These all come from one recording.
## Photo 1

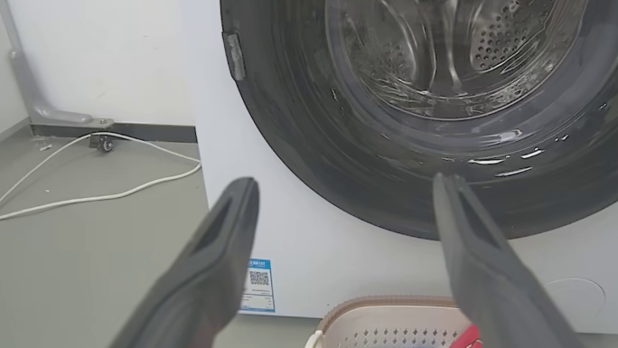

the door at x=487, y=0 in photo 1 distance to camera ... 44 cm
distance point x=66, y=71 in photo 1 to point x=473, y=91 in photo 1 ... 111 cm
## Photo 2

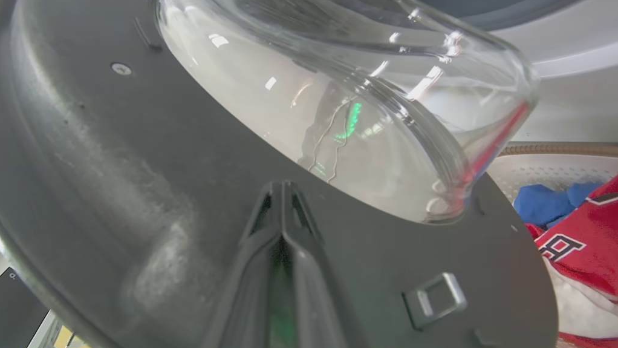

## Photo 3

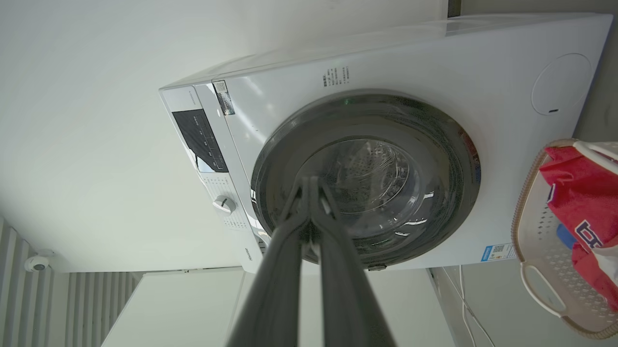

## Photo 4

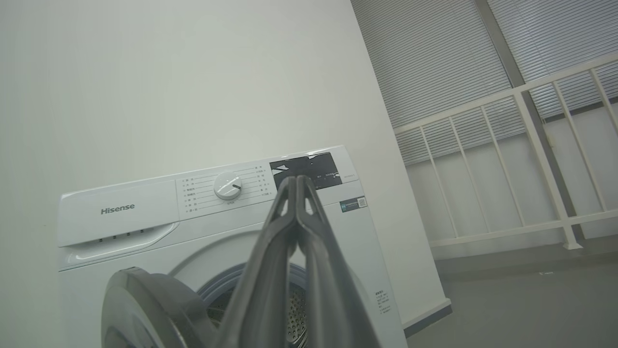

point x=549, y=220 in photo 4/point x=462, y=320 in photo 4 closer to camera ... Point x=462, y=320 in photo 4
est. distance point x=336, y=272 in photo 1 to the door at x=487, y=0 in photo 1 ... 40 cm
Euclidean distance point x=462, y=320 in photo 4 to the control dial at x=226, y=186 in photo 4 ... 128 cm
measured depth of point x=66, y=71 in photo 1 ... 122 cm
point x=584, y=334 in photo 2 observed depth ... 38 cm
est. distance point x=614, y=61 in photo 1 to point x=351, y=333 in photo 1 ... 44 cm
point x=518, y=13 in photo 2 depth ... 33 cm
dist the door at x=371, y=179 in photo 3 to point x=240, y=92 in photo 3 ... 35 cm
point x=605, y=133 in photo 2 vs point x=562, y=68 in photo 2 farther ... Point x=605, y=133 in photo 2
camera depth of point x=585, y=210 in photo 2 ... 36 cm
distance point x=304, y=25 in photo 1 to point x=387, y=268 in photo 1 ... 35 cm
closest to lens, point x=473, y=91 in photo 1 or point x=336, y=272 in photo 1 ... Point x=473, y=91 in photo 1
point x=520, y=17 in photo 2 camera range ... 33 cm
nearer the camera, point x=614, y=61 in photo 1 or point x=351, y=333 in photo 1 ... Point x=614, y=61 in photo 1
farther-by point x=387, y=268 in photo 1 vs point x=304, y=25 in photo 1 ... 17 cm
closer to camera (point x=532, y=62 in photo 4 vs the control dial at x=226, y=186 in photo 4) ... The control dial at x=226, y=186 in photo 4
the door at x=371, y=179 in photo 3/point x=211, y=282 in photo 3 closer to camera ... The door at x=371, y=179 in photo 3
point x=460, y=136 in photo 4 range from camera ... 153 cm
